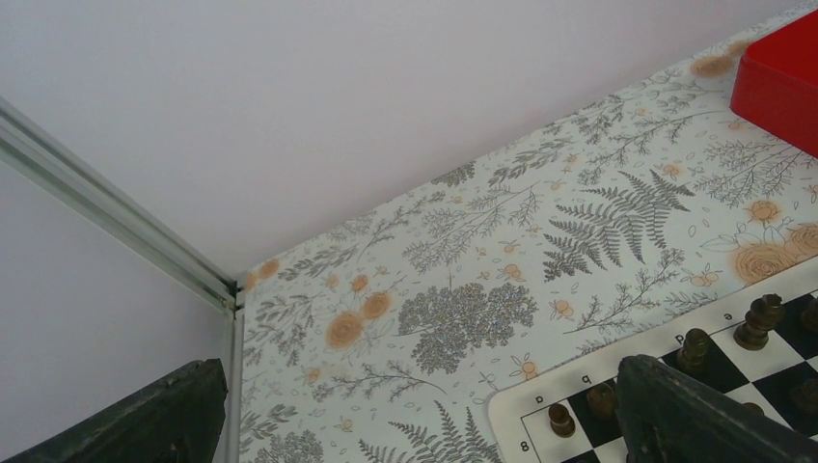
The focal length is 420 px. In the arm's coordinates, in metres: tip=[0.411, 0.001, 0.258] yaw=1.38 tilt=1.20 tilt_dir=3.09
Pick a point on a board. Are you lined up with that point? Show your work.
Board: at (753, 375)
Where the gripper would land if lowered vertically: below the image
Offset right in the image: about 0.146 m
Offset up in the image: about 0.075 m
Image right, in the arm's axes = (cos(yaw), sin(yaw)) = (cos(1.38), sin(1.38)) = (0.190, 0.982)
Image up, in the arm's axes = (-sin(yaw), cos(yaw)) = (-0.982, 0.190)
Move = offset right * image right + offset up * image up = 0.146 * (0.190, 0.982) + 0.075 * (-0.982, 0.190) = (-0.046, 0.158) m
Goal = tip + move = (0.411, 0.001) + (-0.046, 0.158) = (0.365, 0.159) m
Length of the move = sqrt((-0.046)^2 + 0.158^2) = 0.165 m
Lined up (within 0.02 m)? 0.165 >= 0.02, so no
